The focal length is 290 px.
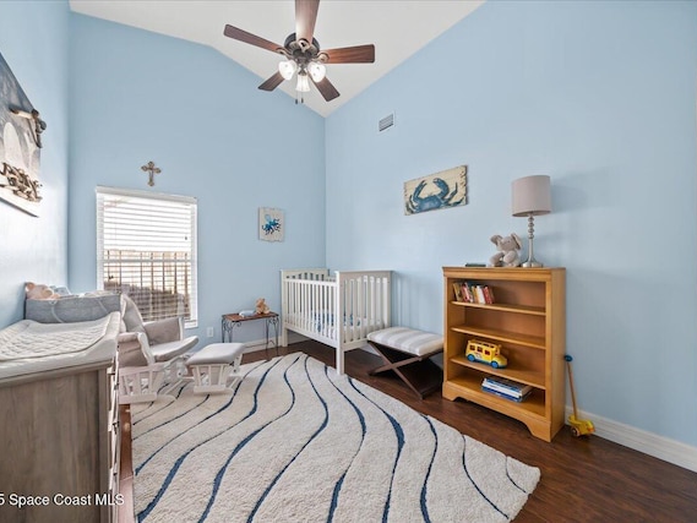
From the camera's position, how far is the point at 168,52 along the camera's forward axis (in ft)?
11.2

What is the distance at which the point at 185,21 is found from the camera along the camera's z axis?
3.19 metres

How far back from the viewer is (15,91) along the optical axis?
1.49 m

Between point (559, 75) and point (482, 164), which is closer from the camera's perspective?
point (559, 75)

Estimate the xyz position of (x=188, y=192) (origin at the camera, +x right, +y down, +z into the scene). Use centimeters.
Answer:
(-190, -82, 351)

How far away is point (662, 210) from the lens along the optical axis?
174 centimetres

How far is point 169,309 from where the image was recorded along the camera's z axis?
347cm

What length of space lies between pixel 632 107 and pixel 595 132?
0.21m

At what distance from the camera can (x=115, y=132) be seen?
10.2ft

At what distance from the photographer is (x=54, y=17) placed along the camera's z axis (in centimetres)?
231

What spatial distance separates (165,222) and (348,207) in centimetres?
227

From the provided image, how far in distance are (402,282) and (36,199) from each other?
3.03 m

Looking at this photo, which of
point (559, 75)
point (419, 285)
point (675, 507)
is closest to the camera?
point (675, 507)

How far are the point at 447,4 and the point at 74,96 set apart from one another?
3.65m

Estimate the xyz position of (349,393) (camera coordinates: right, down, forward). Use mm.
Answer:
(13, 1147, 2555)

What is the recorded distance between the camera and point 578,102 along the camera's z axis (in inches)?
81.5

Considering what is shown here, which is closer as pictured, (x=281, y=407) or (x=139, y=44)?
(x=281, y=407)

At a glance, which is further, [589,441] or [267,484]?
[589,441]

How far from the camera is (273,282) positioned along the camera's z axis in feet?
13.6

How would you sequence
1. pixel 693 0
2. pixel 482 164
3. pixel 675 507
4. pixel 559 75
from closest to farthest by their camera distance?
pixel 675 507
pixel 693 0
pixel 559 75
pixel 482 164

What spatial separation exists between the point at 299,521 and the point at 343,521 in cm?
20

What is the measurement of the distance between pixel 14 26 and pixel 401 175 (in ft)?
9.88

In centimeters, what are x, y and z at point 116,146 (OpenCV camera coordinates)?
(-243, -121, 311)
